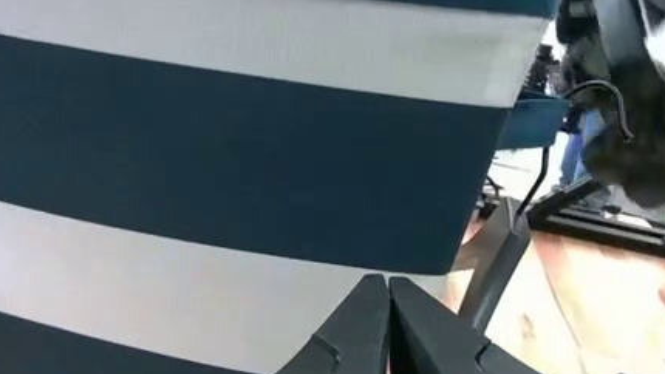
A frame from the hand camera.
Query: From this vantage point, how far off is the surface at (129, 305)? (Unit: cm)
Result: That's 22.6 cm.
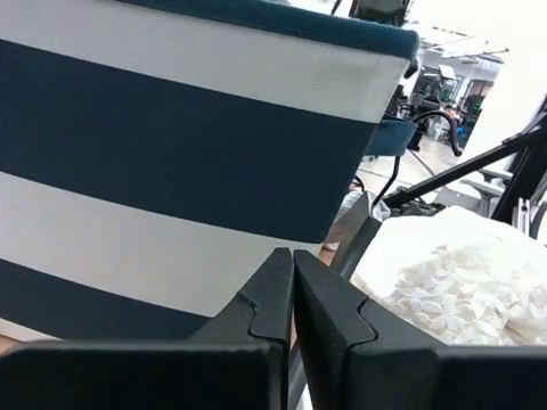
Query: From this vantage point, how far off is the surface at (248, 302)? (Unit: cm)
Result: That's 7.2 cm.
